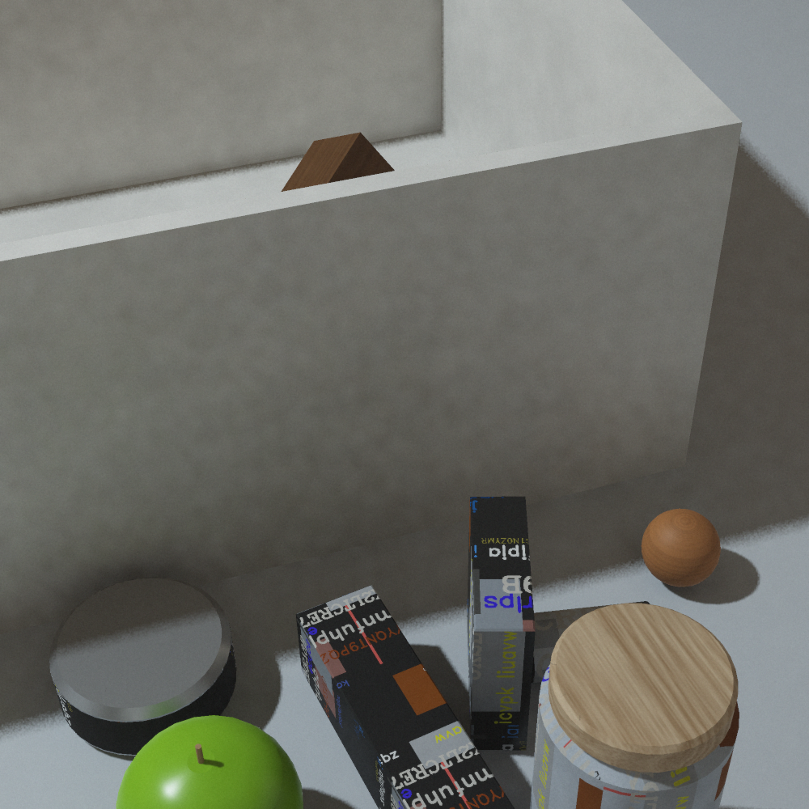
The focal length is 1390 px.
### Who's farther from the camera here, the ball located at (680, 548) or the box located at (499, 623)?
the ball

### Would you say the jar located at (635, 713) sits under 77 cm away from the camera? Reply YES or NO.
YES

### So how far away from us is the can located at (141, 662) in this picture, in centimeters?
~64.2 cm

